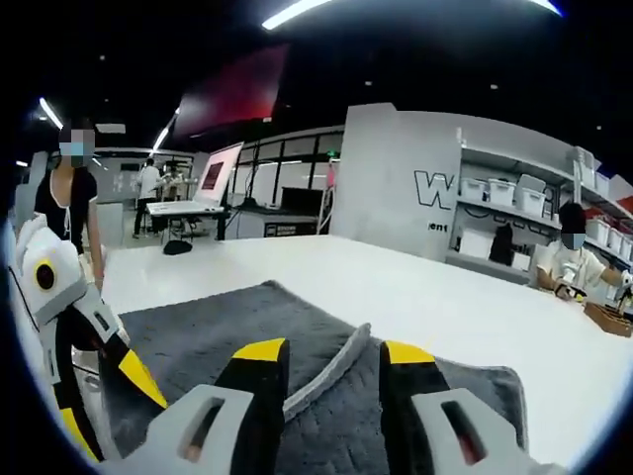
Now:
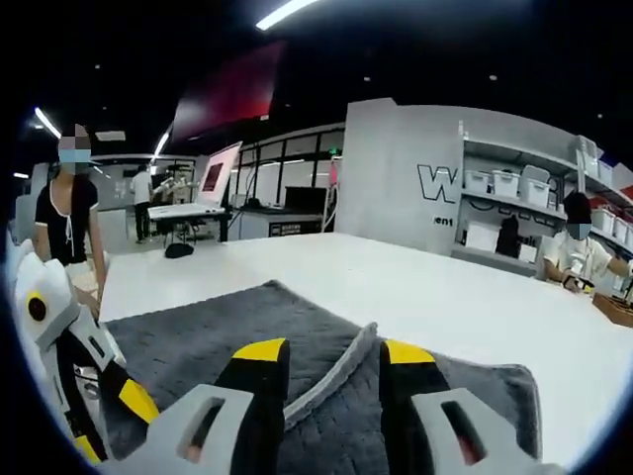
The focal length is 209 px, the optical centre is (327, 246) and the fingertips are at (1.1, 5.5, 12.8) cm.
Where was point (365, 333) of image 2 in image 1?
[360, 333]
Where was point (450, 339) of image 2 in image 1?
[442, 341]
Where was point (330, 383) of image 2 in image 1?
[327, 378]
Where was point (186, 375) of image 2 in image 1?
[188, 368]
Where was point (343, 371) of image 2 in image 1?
[339, 367]
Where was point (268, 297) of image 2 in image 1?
[266, 296]
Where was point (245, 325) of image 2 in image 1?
[245, 322]
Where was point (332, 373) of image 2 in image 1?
[329, 369]
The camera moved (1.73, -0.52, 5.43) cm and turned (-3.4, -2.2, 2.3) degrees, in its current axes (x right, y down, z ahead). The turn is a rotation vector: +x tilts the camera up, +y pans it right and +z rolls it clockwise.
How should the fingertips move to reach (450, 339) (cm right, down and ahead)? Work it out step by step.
Same point in image 1: (442, 341)
Lens distortion: too large to triangulate
Estimated depth ≈ 25.4 cm
Right of the camera ≈ 18.6 cm
Down from the camera ≈ 14.1 cm
From the fingertips = (right, down, depth) − fingertips = (18.6, 14.1, 25.4) − (1.1, 5.5, 12.8) = (17.5, 8.6, 12.6) cm
If I closed now, would that point be between the fingertips? no
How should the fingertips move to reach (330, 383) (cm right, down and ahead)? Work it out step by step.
Same point in image 1: (327, 378)
Lens distortion: too large to triangulate
Estimated depth ≈ 16.0 cm
Right of the camera ≈ 0.3 cm
Down from the camera ≈ 12.4 cm
From the fingertips = (right, down, depth) − fingertips = (0.3, 12.4, 16.0) − (1.1, 5.5, 12.8) = (-0.8, 6.9, 3.2) cm
If I closed now, would that point be between the fingertips? no
